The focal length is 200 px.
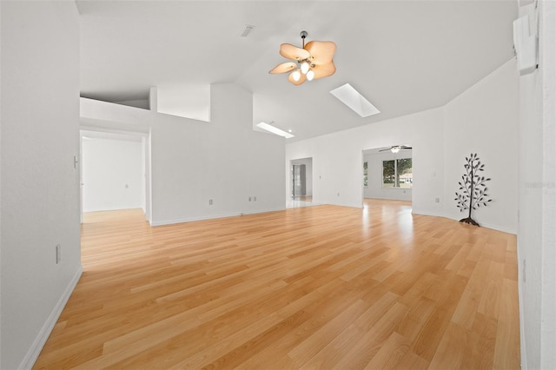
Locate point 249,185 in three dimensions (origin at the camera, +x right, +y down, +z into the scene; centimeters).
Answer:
(-83, 1, 601)

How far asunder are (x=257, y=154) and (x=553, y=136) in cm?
592

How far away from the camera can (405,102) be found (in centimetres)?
553

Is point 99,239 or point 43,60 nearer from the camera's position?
point 43,60

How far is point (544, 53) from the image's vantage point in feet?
1.42

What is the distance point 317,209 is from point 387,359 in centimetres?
576

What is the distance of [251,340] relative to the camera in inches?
48.0

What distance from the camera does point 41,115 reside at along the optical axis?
1.27 m

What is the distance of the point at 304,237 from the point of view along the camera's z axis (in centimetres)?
341

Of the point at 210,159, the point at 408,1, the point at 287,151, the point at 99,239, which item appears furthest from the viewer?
the point at 287,151

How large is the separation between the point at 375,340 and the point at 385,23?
14.1ft

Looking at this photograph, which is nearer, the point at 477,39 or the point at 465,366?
the point at 465,366

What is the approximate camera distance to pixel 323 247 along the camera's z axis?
290 cm

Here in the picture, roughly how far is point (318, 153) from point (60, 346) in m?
8.62

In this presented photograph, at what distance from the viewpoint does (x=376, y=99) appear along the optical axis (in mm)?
5727

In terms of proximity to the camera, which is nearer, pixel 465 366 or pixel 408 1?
pixel 465 366

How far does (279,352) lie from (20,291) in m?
1.36

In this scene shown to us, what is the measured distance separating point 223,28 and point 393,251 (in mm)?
4273

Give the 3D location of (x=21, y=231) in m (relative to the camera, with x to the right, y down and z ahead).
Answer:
(-1.32, 0.24, 1.05)

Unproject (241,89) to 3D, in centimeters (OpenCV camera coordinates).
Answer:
(-104, -276, 586)

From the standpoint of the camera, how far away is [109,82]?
4027mm

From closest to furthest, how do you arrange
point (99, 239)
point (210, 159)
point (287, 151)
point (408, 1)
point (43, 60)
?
point (43, 60), point (408, 1), point (99, 239), point (210, 159), point (287, 151)

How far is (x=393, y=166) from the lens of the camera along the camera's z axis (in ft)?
34.5
